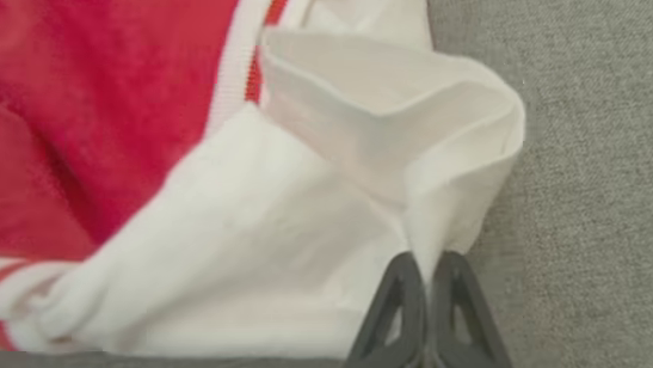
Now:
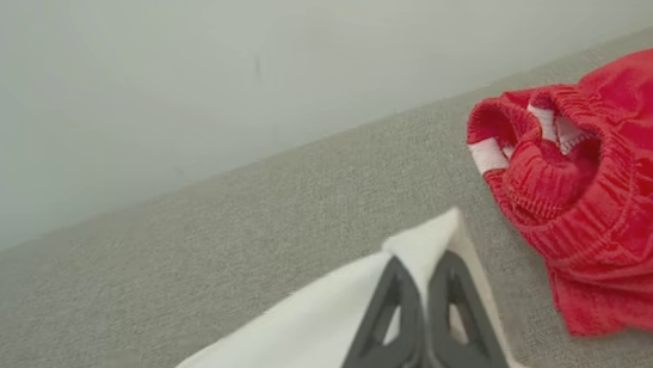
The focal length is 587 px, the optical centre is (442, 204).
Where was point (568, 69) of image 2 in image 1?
out of view
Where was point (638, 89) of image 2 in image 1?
out of view
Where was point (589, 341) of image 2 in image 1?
out of view
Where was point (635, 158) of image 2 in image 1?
out of view
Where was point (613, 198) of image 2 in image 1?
out of view
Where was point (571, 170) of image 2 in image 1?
out of view
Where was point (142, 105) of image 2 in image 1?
out of view
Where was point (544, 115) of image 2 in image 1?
out of view
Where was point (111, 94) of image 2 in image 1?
out of view
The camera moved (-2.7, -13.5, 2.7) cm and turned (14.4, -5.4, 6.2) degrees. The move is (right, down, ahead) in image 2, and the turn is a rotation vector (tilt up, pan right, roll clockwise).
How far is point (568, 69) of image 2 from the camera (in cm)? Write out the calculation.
In image 1: out of view, so can't triangulate
Estimated depth ≈ 36.3 cm
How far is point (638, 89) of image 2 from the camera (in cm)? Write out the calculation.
In image 1: out of view, so can't triangulate
Estimated depth ≈ 25.0 cm
